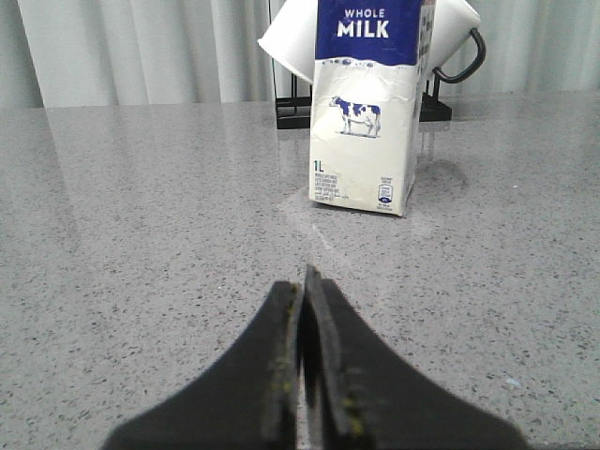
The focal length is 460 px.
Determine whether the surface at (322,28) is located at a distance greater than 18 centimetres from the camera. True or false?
True
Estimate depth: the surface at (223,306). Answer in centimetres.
The camera is separated from the surface at (223,306) by 25.4 centimetres.
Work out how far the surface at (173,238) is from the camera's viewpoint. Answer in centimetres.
The camera is separated from the surface at (173,238) by 32.8 centimetres.
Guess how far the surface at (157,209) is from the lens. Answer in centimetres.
In camera coordinates, the surface at (157,209) has a depth of 37.6 centimetres.
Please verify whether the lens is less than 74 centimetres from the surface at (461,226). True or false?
True
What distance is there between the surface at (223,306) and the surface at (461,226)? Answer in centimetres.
The surface at (223,306) and the surface at (461,226) are 17.9 centimetres apart.
